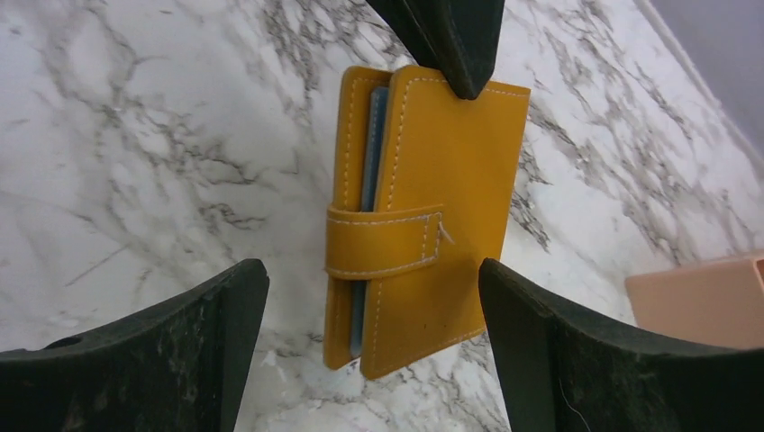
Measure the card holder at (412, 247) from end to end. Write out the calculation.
Physical size ≈ 10.0 cm
Endpoints: (385, 374), (438, 72)
Apparent size = √((438 − 385)² + (374 − 72)²) = 307 px
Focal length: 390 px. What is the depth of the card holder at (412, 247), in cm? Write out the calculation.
Distance from the camera = focal length × physical size / apparent size = 390 × 10.0 / 307 = 12.7 cm
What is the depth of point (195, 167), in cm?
21.9
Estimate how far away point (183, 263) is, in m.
0.20
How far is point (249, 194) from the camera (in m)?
0.23
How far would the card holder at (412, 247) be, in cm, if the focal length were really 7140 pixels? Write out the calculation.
Distance from the camera = focal length × physical size / apparent size = 7140 × 10.0 / 307 = 232.6 cm
